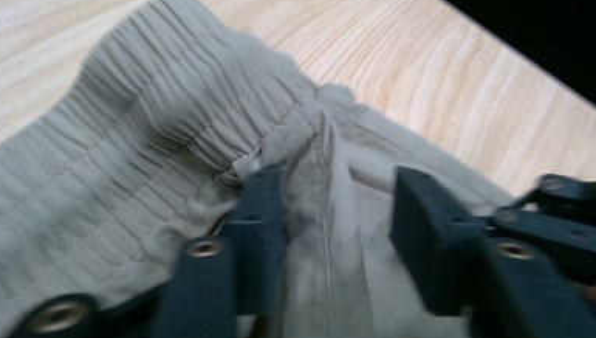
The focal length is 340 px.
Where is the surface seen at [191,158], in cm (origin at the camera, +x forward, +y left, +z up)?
(15.4, 4.9, 0.5)

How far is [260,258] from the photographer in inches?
2.91

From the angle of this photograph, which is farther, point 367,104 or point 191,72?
point 367,104

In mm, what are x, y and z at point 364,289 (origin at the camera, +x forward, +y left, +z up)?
(127, -25, -46)

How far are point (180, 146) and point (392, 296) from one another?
11.6cm

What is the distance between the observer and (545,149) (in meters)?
0.232

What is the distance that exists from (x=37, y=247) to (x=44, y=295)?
1.8cm

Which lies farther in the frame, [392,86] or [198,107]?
[392,86]

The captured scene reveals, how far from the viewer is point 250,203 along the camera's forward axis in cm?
8.3

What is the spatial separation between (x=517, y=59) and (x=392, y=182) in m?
0.193

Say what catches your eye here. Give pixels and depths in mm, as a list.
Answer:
- khaki garment (132,144): 153 mm

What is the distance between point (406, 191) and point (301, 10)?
7.46 inches

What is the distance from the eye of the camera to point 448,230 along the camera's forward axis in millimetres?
72

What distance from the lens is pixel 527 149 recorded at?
8.95 inches

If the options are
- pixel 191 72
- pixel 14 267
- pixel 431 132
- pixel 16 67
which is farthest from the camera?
pixel 431 132

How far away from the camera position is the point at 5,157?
13.5 centimetres

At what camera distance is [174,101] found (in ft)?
0.426

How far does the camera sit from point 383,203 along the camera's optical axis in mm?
174
